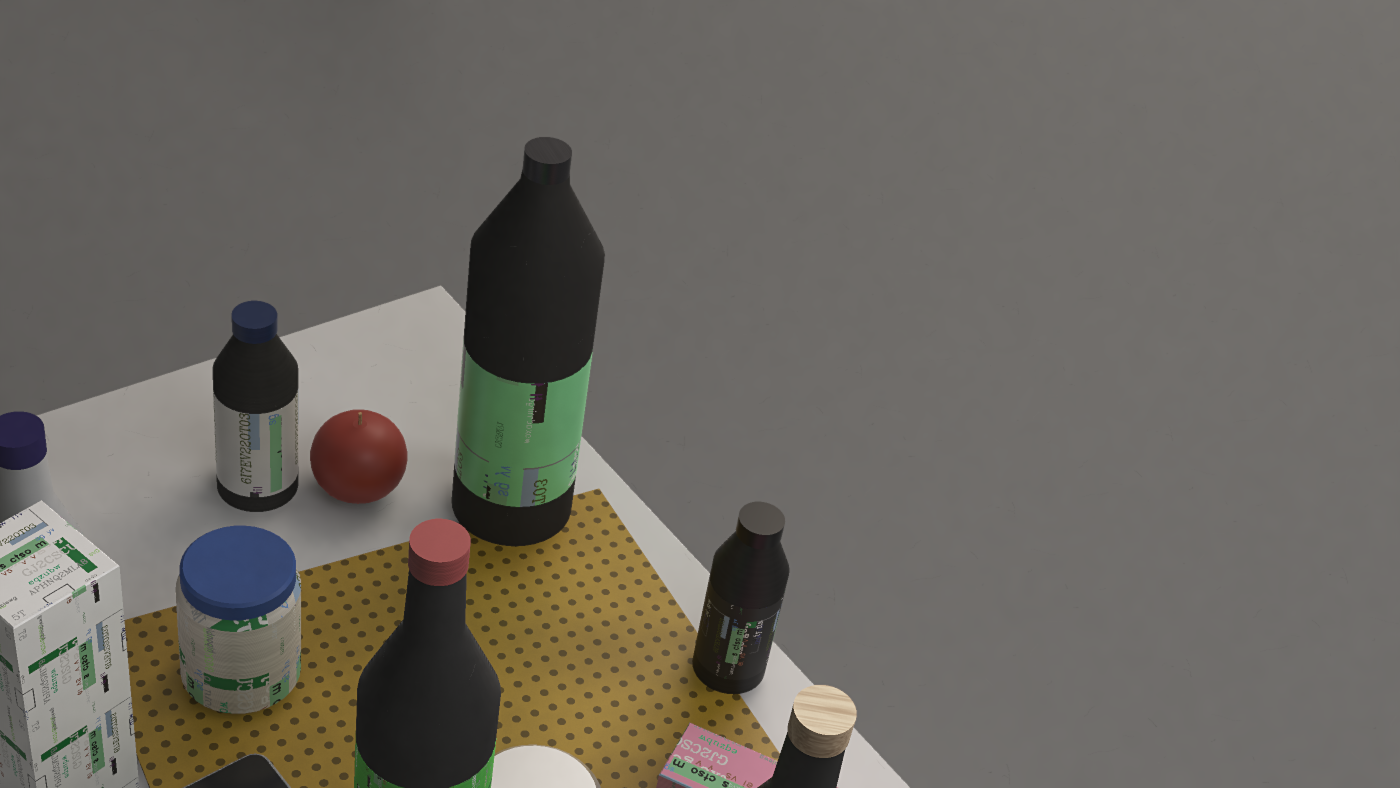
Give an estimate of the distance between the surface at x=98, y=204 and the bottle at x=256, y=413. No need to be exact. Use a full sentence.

Measured in 3D, the distance from the surface at x=98, y=204 to the bottle at x=256, y=413 is 6 ft.

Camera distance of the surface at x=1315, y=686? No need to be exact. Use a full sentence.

By my estimate, the surface at x=1315, y=686 is 8 ft from the camera.

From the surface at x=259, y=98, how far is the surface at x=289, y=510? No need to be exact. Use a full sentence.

A straight line from the surface at x=259, y=98 to the surface at x=289, y=510 would be 6 ft long.

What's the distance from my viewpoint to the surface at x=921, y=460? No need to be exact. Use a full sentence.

Measured from the camera, the surface at x=921, y=460 is 9 ft away.

